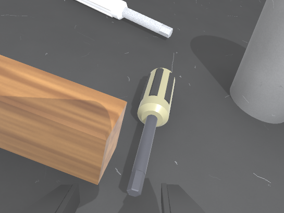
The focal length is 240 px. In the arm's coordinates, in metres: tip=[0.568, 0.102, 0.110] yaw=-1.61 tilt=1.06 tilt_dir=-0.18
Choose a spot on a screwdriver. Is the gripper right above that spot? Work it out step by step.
Screwdriver: at (153, 114)
Where the gripper would land if lowered straight down: (115, 207)
Gap right in the image ≈ 0.015 m
Gap up in the image ≈ 0.050 m
Image right, in the arm's axes = (cos(yaw), sin(yaw)) = (cos(-1.61), sin(-1.61)) = (-0.039, -0.999)
Image up, in the arm's axes = (-sin(yaw), cos(yaw)) = (0.999, -0.039)
Move = gap right × image right + gap up × image up = 0.015 × (-0.039, -0.999) + 0.050 × (0.999, -0.039) = (0.049, -0.017) m
New position = tip + move = (0.568, 0.102) + (0.049, -0.017) = (0.617, 0.085) m
Length of the move = √(0.049² + (-0.017)²) = 0.052 m
Lined up (within 0.02 m)? 0.052 ≥ 0.02, so no
